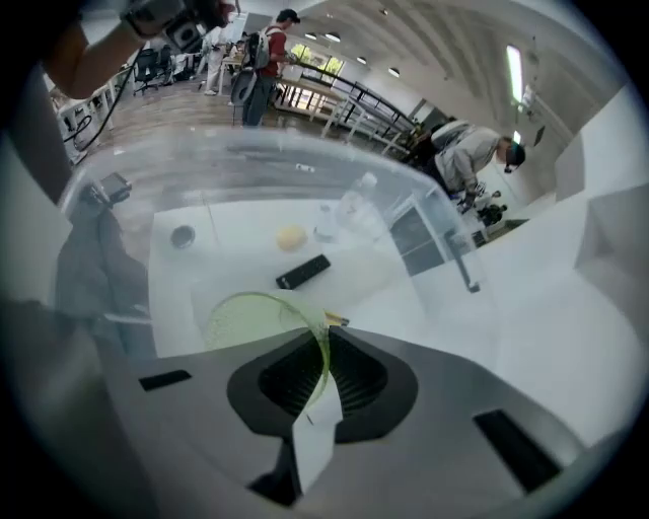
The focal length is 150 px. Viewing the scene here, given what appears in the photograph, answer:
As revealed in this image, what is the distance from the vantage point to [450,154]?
0.957 m

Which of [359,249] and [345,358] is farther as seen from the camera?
[359,249]

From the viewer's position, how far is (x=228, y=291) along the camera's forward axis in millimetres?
310

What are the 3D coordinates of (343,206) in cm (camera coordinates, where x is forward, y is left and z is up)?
(48.7, -4.8, 16.0)

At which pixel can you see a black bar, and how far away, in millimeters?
(302,273), 391 millimeters

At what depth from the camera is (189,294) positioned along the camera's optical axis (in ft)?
0.877

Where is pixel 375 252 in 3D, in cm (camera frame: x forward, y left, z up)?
(54.7, -17.2, 0.9)

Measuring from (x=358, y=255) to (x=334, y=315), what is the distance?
0.216 meters

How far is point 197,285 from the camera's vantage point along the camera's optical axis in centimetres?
28.3

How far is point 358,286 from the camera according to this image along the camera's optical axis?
45.8 cm

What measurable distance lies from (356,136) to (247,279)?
3878 mm

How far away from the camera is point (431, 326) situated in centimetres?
48.1

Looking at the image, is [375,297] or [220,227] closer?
[220,227]

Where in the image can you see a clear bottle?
(357, 210)

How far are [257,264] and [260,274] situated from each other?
0.028 m

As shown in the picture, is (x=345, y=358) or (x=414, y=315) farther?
(x=414, y=315)

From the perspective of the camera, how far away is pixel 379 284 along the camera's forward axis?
496mm

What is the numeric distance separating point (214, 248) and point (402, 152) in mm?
5202

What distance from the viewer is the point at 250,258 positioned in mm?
363

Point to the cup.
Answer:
(255, 317)
